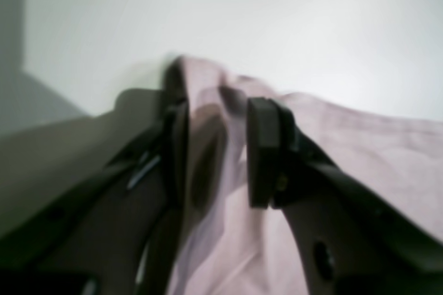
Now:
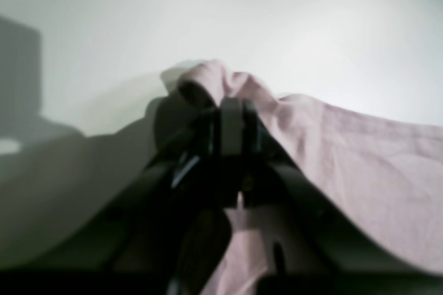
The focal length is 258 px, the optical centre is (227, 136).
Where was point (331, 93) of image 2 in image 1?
[331, 87]
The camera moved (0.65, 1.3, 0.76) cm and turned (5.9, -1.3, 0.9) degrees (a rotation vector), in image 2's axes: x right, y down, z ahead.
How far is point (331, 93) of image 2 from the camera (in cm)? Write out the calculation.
Same point in image 1: (331, 87)
Lens distortion: small
Corrected for the turn = (331, 87) rotated by (-5.9, 1.3, -0.9) degrees = (336, 112)
Parallax in y = 112 - 93 = 19 px
Pixels from centre = 112 - 136 = -24 px
Depth = (focal length * move down - pixels from centre * move ahead) / parallax = (258 * 1.3 - (-24) * 0.76) / 19 = (335.4 - (-18.24)) / 19 = 353.64 / 19 = 18.6 cm
